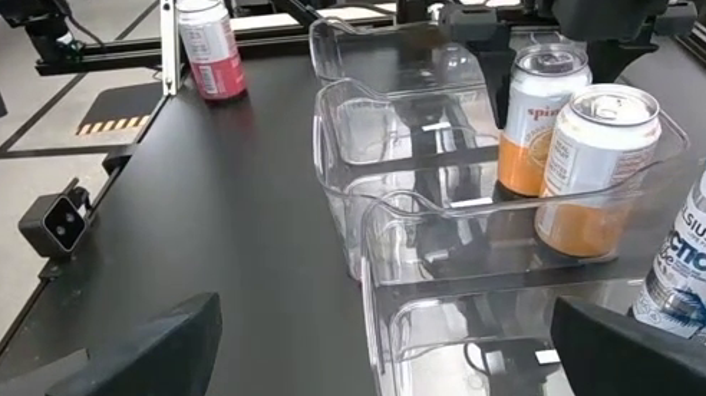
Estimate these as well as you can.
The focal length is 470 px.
Work out how much the end effector should move sideways and vertically to point at the orange can @ column 551, row 73.
147 millimeters right; 42 millimeters up

From the fingertips, how far forward (along the gripper axis) is the orange can @ column 551, row 73?
278 millimeters

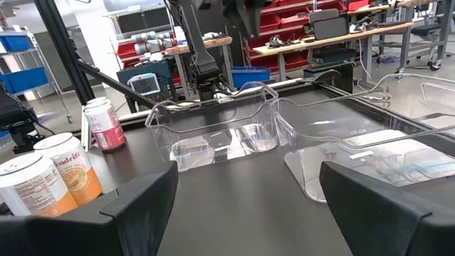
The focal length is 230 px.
From the fingertips, how far forward (along the gripper axis) is the orange can @ column 60, row 146?
229 millimeters

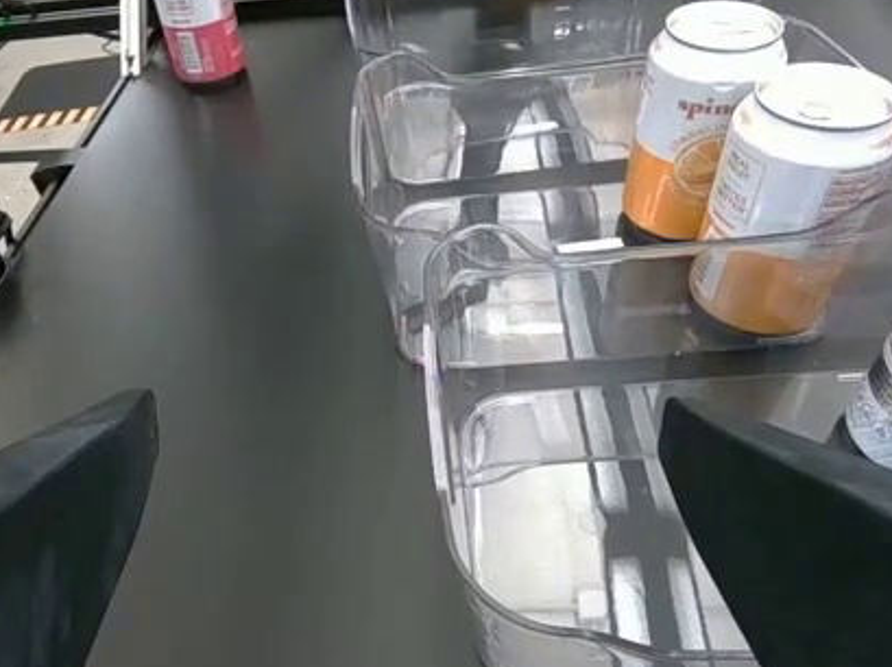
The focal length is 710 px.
From the fingertips, how far forward (along the gripper axis) is the orange can @ column 718, row 49?
267 millimeters

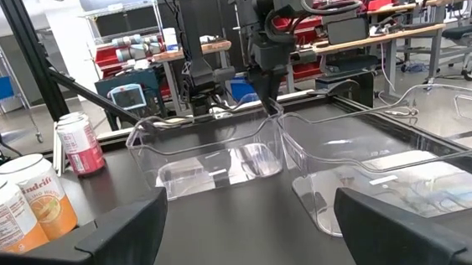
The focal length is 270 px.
From the fingertips, how far forward (along the gripper axis) is the orange can @ column 28, row 170?
229 millimeters

